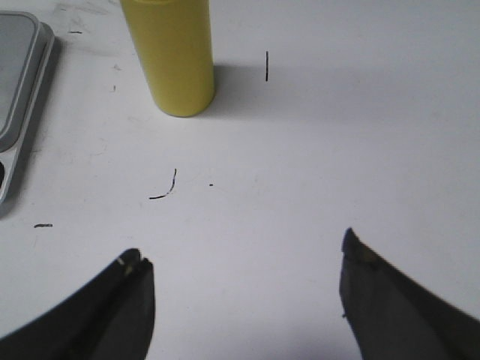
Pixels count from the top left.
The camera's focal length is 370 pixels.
Straight-line range from the fingertips to the yellow squeeze bottle: 201 mm.
